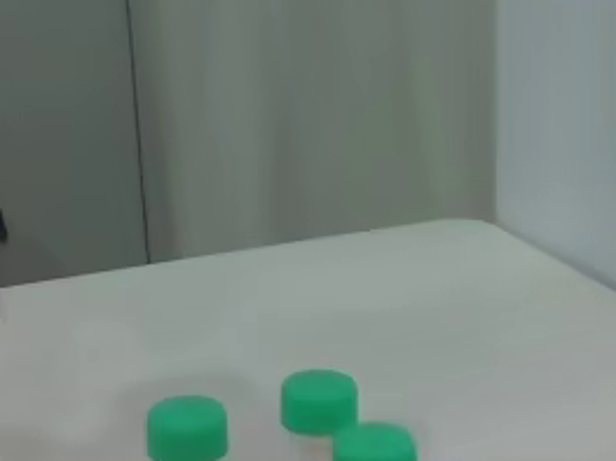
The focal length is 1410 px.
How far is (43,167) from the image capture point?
2.136m

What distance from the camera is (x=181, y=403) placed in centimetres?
38.6

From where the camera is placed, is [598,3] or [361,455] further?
[598,3]

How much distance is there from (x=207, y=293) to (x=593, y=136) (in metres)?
0.243

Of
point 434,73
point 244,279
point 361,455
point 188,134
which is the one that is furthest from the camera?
point 188,134

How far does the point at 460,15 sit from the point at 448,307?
0.497m

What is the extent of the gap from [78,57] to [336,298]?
1.362 meters

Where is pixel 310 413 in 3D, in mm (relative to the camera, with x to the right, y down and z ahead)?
(1, 49, 389)

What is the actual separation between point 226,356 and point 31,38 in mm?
1423

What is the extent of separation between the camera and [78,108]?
212.3cm

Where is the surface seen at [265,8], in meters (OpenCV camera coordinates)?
(-0.049, -0.258, 1.628)

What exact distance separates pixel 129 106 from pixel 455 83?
3.154 feet

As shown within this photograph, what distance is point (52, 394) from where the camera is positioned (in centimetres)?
69.7

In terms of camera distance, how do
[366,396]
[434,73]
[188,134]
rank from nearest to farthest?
[366,396], [434,73], [188,134]

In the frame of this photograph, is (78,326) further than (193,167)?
No

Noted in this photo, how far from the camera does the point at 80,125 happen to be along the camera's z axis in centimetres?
213.2

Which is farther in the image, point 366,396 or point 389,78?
point 389,78

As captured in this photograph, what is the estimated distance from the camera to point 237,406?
0.684 meters

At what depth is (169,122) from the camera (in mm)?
2016

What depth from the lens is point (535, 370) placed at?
0.721 meters

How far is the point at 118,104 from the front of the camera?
2.137 m

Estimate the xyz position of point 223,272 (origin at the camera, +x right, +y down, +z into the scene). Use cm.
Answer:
(-5.1, 2.6, 86.3)

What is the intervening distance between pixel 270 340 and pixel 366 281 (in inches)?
4.05
